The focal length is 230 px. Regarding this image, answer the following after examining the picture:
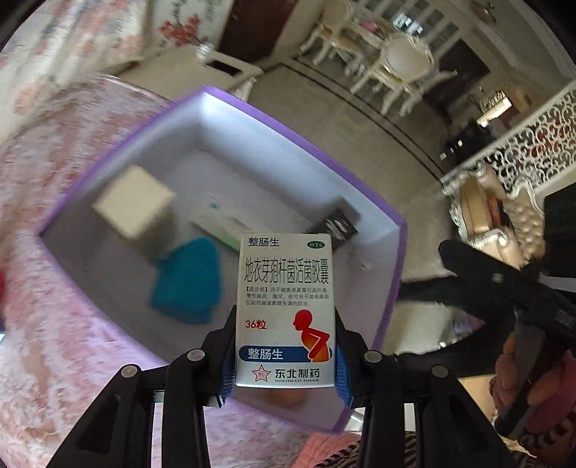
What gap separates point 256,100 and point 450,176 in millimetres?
2182

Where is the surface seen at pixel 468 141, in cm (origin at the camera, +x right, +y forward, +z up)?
(269.0, 247.6, 145.0)

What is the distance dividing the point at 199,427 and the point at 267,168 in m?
0.286

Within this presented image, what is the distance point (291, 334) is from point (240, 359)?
0.023 meters

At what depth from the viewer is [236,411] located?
20.3 cm

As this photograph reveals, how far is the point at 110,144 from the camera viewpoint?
0.261 m

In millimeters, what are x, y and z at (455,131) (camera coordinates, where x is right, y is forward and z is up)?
(2900, 2965, 1842)

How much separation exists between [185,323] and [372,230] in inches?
10.10

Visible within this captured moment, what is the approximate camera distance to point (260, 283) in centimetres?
9.0

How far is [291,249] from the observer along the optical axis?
97mm

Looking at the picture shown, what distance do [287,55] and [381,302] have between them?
276.5 centimetres

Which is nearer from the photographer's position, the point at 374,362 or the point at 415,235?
the point at 374,362

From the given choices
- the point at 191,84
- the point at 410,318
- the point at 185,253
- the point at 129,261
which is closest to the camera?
the point at 185,253

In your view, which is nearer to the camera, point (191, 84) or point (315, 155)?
point (315, 155)

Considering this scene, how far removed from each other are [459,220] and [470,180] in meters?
0.456

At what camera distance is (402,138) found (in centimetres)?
219.7

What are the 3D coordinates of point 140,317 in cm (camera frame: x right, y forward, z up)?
(-16.0, 20.2, -8.7)

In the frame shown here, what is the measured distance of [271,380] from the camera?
75 mm

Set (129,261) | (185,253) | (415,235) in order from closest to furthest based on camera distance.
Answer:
1. (185,253)
2. (129,261)
3. (415,235)

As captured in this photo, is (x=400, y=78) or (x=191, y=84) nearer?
(x=191, y=84)

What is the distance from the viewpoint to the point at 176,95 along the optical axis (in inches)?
25.38

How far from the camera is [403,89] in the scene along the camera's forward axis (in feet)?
7.215

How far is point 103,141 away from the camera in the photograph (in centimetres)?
25.7
